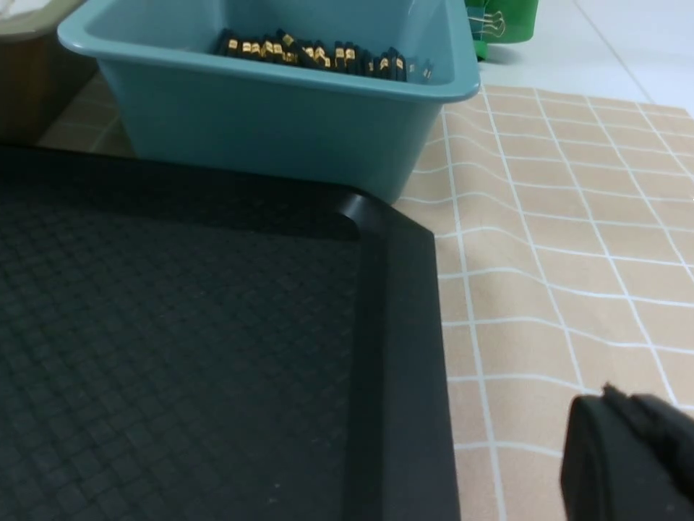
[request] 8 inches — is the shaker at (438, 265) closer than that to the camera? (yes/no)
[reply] not in the image
[request] From where this photo was taken, how far away is pixel (363, 173) in inches? Number only.
[reply] 15.7
[request] Tell me the distance from the viewpoint to the brown table at (587, 254). [inches] Number only.
[reply] 15.4
[request] Tell me the distance from the viewpoint to pixel (399, 85). [inches] Number only.
[reply] 13.6
